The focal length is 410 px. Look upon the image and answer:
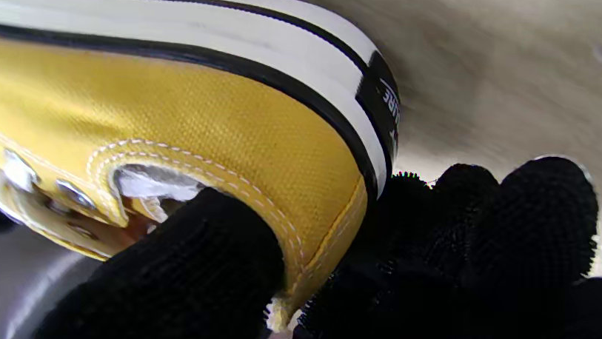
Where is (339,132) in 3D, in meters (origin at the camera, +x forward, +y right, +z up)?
(0.091, 0.009, 0.008)

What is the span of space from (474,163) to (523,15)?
47 millimetres

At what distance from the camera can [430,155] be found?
0.12 metres

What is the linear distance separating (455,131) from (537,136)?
22 millimetres

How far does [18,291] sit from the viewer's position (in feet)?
1.86

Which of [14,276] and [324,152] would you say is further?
[14,276]

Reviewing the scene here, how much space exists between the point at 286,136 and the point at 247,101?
0.42 inches

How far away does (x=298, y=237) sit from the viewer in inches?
3.17

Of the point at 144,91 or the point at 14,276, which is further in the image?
the point at 14,276

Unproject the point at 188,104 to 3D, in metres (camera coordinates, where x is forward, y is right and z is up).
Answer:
(0.085, -0.022, 0.013)

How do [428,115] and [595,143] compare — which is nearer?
[595,143]

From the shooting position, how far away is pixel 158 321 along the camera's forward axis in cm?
6.4

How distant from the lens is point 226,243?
0.07 meters

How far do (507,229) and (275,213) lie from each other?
47 mm

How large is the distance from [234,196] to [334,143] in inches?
0.98

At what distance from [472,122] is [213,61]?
0.218 ft

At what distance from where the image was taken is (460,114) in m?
0.11

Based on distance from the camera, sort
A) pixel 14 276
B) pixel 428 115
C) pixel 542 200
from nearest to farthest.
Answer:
pixel 542 200
pixel 428 115
pixel 14 276

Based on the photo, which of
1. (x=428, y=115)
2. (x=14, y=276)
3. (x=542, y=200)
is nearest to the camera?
(x=542, y=200)

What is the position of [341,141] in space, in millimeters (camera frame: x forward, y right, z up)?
(91, 9, 6)

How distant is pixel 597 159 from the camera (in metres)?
0.09

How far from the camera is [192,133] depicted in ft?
0.27

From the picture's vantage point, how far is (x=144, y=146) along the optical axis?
0.09 metres
